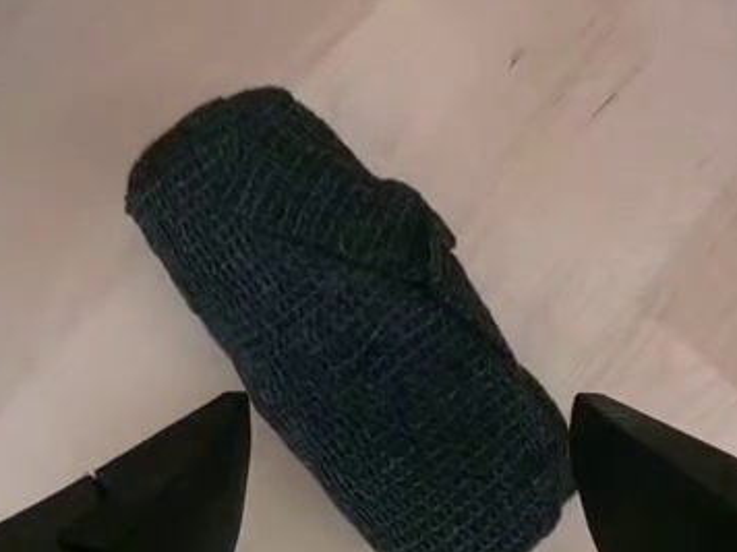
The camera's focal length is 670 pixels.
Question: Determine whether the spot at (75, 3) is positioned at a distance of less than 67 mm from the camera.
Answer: no

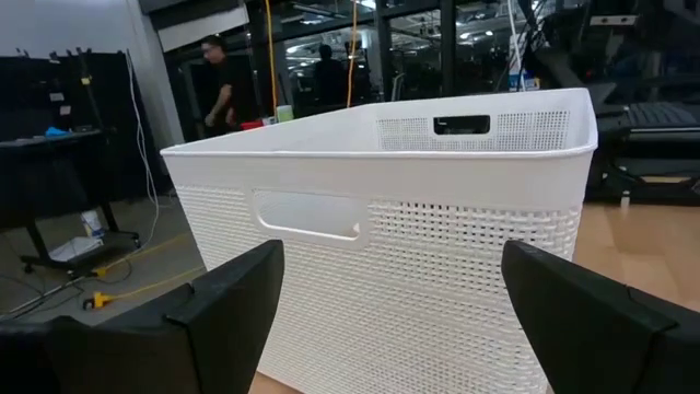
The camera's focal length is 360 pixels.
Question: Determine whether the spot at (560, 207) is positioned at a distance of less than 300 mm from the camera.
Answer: yes

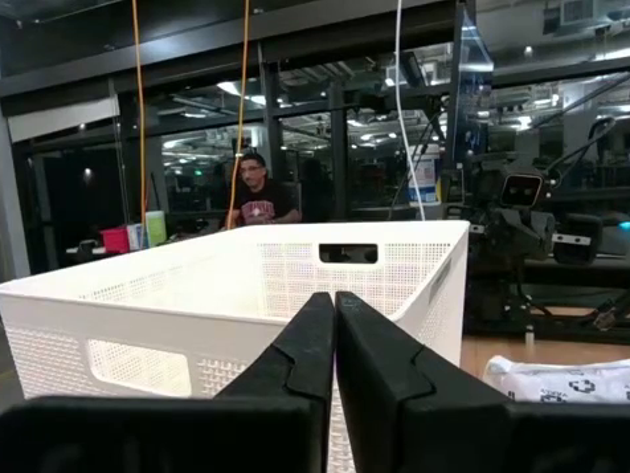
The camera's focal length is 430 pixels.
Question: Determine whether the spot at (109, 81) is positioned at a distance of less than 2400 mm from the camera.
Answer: no

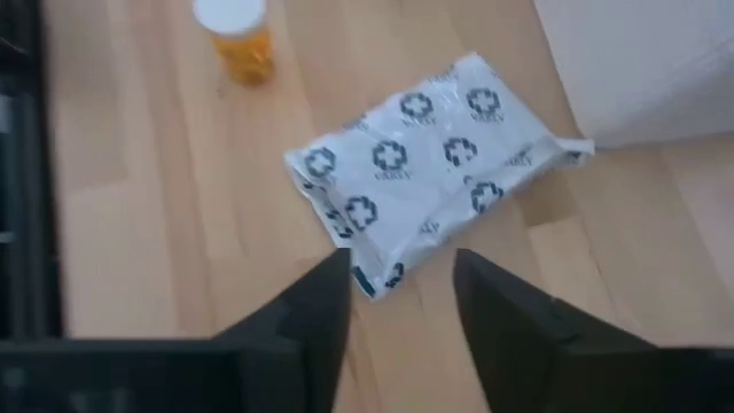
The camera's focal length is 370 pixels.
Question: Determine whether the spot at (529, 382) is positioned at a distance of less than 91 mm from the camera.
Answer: yes

